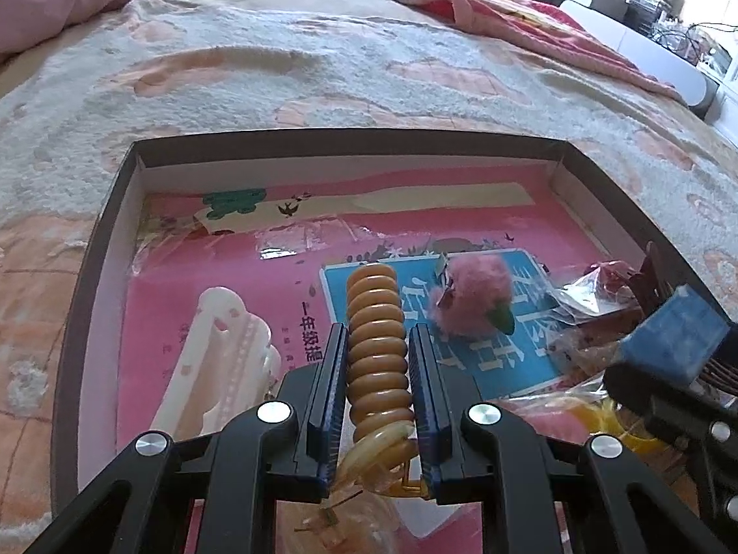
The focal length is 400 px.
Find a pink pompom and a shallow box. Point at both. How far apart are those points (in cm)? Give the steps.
Pink pompom: at (472, 299), depth: about 15.2 cm
Shallow box: at (98, 244), depth: about 13.6 cm
Offset in the image plane: about 15.2 cm
Depth offset = 15.2 - 13.6 = 1.6 cm
Straight-line distance = sqrt(offset in the image plane^2 + depth offset^2) = sqrt(15.2^2 + 1.6^2) = 15.3 cm
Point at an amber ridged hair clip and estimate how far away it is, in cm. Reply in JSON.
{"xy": [375, 335], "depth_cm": 11.3}
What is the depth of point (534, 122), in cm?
39.7
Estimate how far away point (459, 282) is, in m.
0.155
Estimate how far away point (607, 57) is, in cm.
74.9
